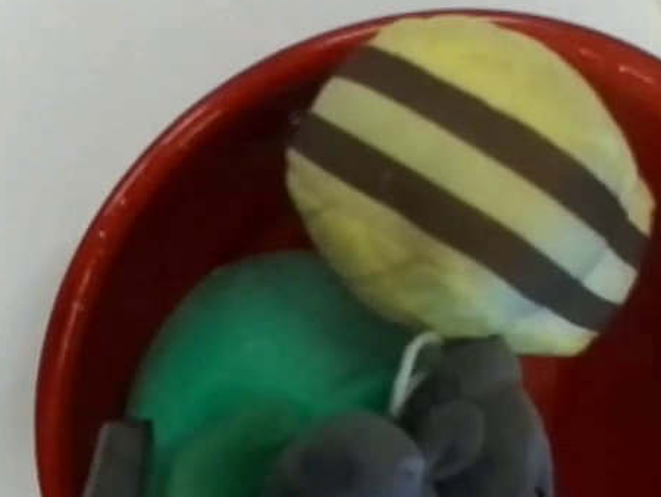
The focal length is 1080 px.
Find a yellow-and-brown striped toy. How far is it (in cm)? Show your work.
Position in the image: (470, 196)
Endpoints: (383, 314), (569, 66)
Size in the image = √((569 - 383)² + (314 - 66)²) = 310 px
True size ≈ 4.8 cm
Distance = focal length × true size / size in the image = 1080 × 4.8 / 310 = 16.7 cm
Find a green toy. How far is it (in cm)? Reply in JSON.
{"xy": [275, 355], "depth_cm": 19.9}
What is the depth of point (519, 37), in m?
0.171
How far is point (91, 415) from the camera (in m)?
0.224
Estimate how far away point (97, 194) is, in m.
0.248
